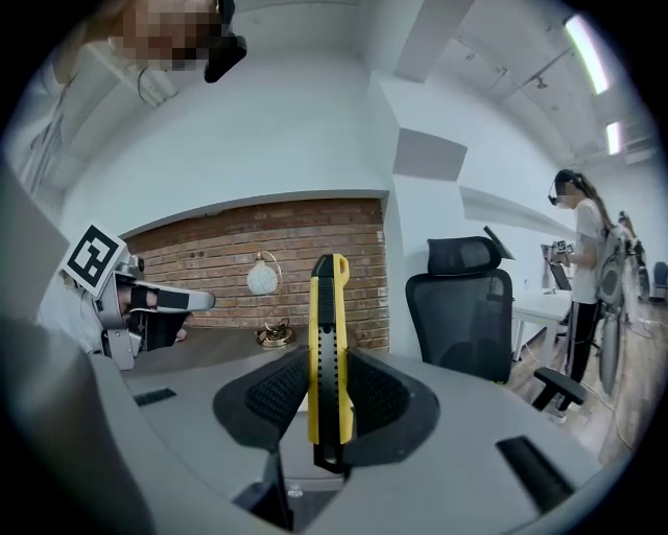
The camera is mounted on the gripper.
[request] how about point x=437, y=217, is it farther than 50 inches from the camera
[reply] No
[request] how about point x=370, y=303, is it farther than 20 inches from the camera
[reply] Yes
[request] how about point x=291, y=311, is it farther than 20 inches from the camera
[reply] Yes
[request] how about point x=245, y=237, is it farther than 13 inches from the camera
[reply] Yes
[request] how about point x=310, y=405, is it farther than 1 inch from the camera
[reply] Yes
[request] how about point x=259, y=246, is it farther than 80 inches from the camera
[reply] No
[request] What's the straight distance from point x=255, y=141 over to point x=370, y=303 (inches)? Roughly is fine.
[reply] Approximately 43 inches
